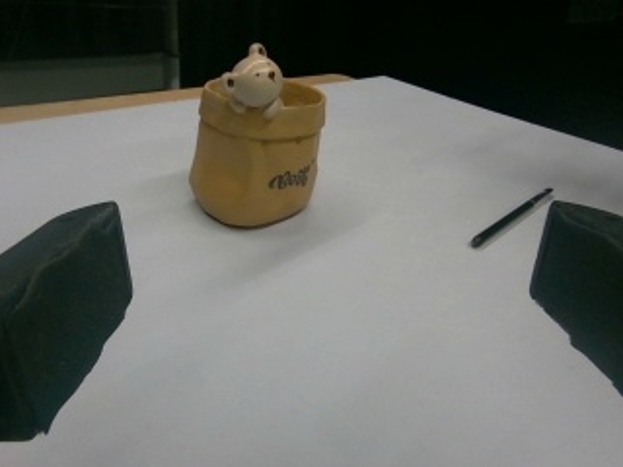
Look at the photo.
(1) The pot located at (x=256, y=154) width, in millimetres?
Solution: 73 millimetres
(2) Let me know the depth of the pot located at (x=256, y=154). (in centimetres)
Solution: 24.4 centimetres
